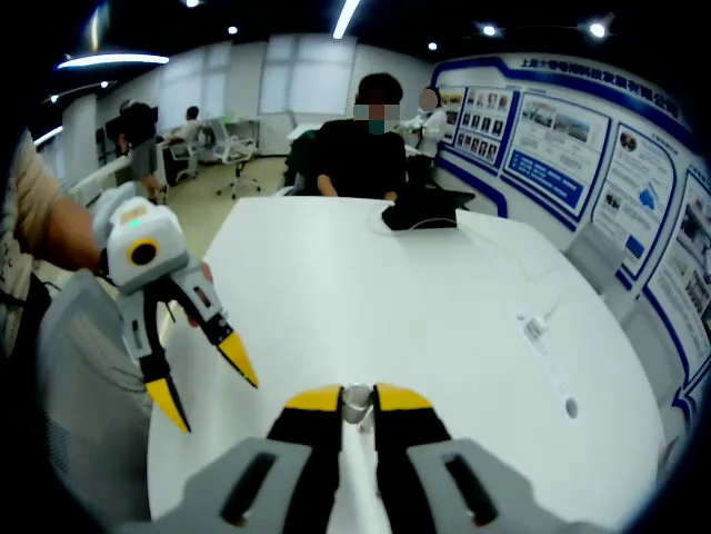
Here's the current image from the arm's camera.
Given the surface at (286,450) and the person at pixel (371,150), return the one closer to the camera.
surface at (286,450)

From the camera, how far is the surface at (162,224) (centimeters)?
12.1

Along the viewing direction, how far away is the surface at (319,411) (centimeters)?
7.5

Which lies at the greater depth: the surface at (229,230) or the surface at (347,328)?
surface at (229,230)

What's the depth to the surface at (317,88) (centimeters)?
317.8

Checking: how far is the surface at (276,88) from my camera right now (centimeters)?
300.1

